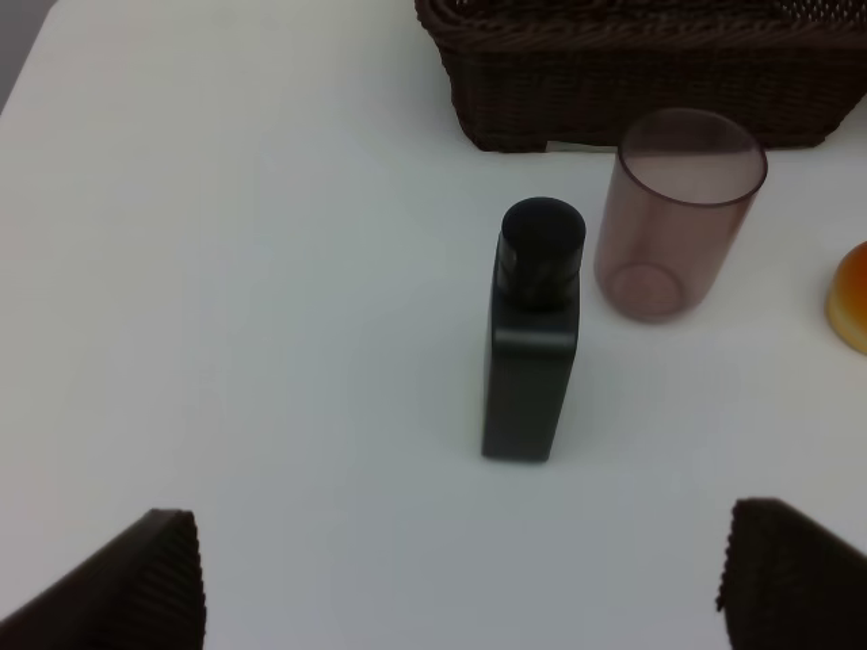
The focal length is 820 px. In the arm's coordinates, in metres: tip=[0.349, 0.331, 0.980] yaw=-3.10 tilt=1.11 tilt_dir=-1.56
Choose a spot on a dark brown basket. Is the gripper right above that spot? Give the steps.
Dark brown basket: at (543, 71)
Spot straight below the gripper: below the image
Gap right in the image ≈ 0.063 m
Gap up in the image ≈ 0.336 m
Image right, in the arm's axes = (cos(yaw), sin(yaw)) = (cos(-3.10), sin(-3.10)) = (-0.999, -0.042)
Image up, in the arm's axes = (-sin(yaw), cos(yaw)) = (0.042, -0.999)
Move = gap right · image right + gap up · image up = 0.063 · (-0.999, -0.042) + 0.336 · (0.042, -0.999) = (-0.049, -0.338) m
Target = tip + move = (0.349, 0.331) + (-0.049, -0.338) = (0.300, -0.007) m
Distance to move = √((-0.049)² + (-0.338)²) = 0.342 m
Lined up (within 0.02 m)? 0.342 ≥ 0.02, so no
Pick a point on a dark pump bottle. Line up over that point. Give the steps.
Dark pump bottle: at (534, 287)
Spot straight below the gripper: below the image
Gap right in the image ≈ 0.039 m
Gap up in the image ≈ 0.151 m
Image right, in the arm's axes = (cos(yaw), sin(yaw)) = (cos(-3.10), sin(-3.10)) = (-0.999, -0.042)
Image up, in the arm's axes = (-sin(yaw), cos(yaw)) = (0.042, -0.999)
Move = gap right · image right + gap up · image up = 0.039 · (-0.999, -0.042) + 0.151 · (0.042, -0.999) = (-0.033, -0.152) m
Target = tip + move = (0.349, 0.331) + (-0.033, -0.152) = (0.316, 0.179) m
Distance to move = √((-0.033)² + (-0.152)²) = 0.156 m
Lined up to begin with (within 0.02 m)? 0.156 ≥ 0.02, so no
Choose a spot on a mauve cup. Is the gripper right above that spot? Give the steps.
Mauve cup: at (691, 169)
Spot straight below the gripper: below the image
Gap right in the image ≈ 0.128 m
Gap up in the image ≈ 0.259 m
Image right, in the arm's axes = (cos(yaw), sin(yaw)) = (cos(-3.10), sin(-3.10)) = (-0.999, -0.042)
Image up, in the arm's axes = (-sin(yaw), cos(yaw)) = (0.042, -0.999)
Move = gap right · image right + gap up · image up = 0.128 · (-0.999, -0.042) + 0.259 · (0.042, -0.999) = (-0.117, -0.264) m
Target = tip + move = (0.349, 0.331) + (-0.117, -0.264) = (0.232, 0.067) m
Distance to move = √((-0.117)² + (-0.264)²) = 0.289 m
Lined up (within 0.02 m)? 0.289 ≥ 0.02, so no
